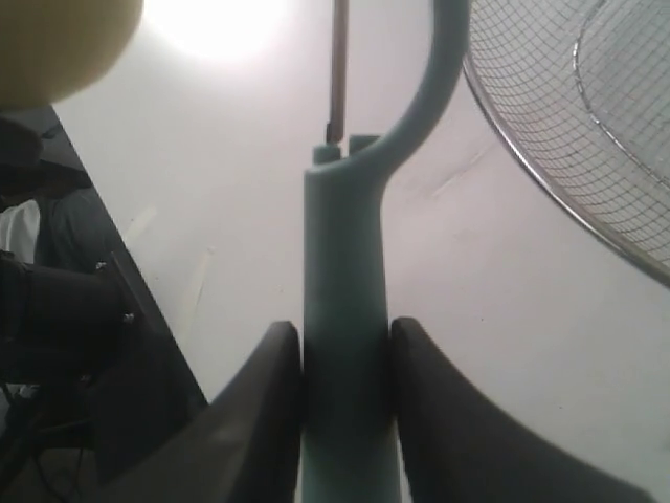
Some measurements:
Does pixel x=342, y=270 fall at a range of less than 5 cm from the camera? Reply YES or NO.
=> NO
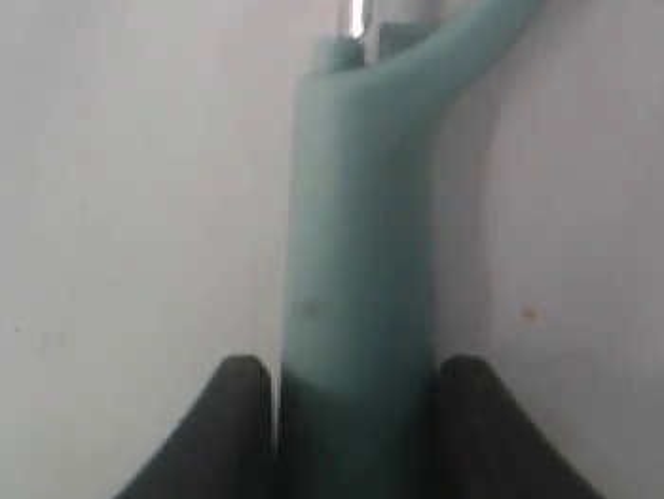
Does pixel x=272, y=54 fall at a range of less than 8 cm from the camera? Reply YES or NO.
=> NO
